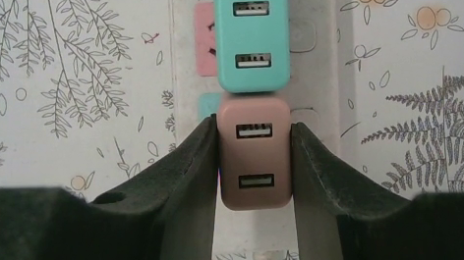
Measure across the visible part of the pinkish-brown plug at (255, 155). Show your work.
Physical span: about 4.0 cm
Edge pixels: (252, 96), (258, 209)
Apparent span = sqrt((258 - 252)^2 + (209 - 96)^2) = 113 px
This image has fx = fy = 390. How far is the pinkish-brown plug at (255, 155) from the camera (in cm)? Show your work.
Depth = focal length * physical span / apparent span = 390 * 4.0 / 113 = 13.8 cm
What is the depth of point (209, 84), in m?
0.178
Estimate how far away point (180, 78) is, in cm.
17.8
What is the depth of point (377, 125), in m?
0.215
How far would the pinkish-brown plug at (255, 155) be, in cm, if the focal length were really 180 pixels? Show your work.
Depth = focal length * physical span / apparent span = 180 * 4.0 / 113 = 6.4 cm
